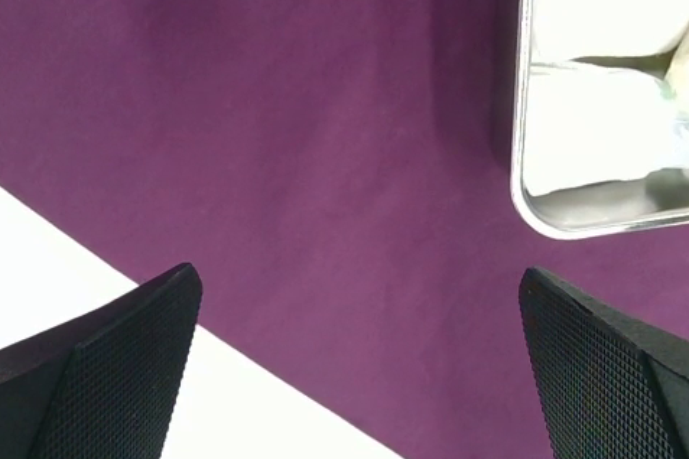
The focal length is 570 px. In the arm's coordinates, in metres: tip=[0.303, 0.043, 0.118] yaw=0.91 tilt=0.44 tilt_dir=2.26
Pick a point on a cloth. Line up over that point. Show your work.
Cloth: pixel (227, 62)
Spot straight below the gripper: (336, 147)
Offset right in the picture ≈ -0.042 m
Offset up in the picture ≈ 0.038 m
Picture right, in the arm's axes = (cos(yaw), sin(yaw)) = (cos(0.91), sin(0.91)) = (0.614, 0.790)
Picture up, in the arm's axes = (-sin(yaw), cos(yaw)) = (-0.790, 0.614)
Move = offset right × picture right + offset up × picture up = -0.042 × (0.614, 0.790) + 0.038 × (-0.790, 0.614) = (-0.056, -0.010) m
Goal = tip + move = (0.303, 0.043) + (-0.056, -0.010) = (0.247, 0.033) m
Distance to move = √((-0.056)² + (-0.010)²) = 0.057 m
Lined up before moving (within 0.02 m)? 0.057 ≥ 0.02, so no
